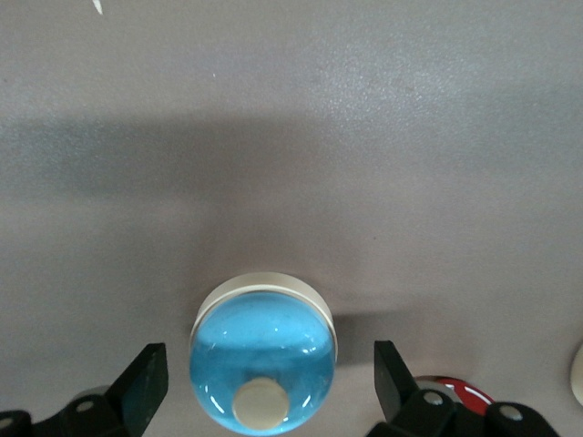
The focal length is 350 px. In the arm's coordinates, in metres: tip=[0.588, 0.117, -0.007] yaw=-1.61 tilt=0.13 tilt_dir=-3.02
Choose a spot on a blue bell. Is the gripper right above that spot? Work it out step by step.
Blue bell: pixel (262, 351)
Spot straight below the gripper: (270, 348)
Gap right in the picture ≈ -0.001 m
Gap up in the picture ≈ 0.022 m
Picture right, in the arm's axes = (cos(yaw), sin(yaw)) = (cos(-1.61), sin(-1.61)) = (-0.039, -0.999)
Picture up, in the arm's axes = (-sin(yaw), cos(yaw)) = (0.999, -0.039)
Move = gap right × picture right + gap up × picture up = -0.001 × (-0.039, -0.999) + 0.022 × (0.999, -0.039) = (0.022, 0.000) m
Goal = tip + move = (0.588, 0.117) + (0.022, 0.000) = (0.610, 0.117) m
Distance to move = √(0.022² + 0.000²) = 0.022 m
Lined up (within 0.02 m)? 0.022 ≥ 0.02, so no
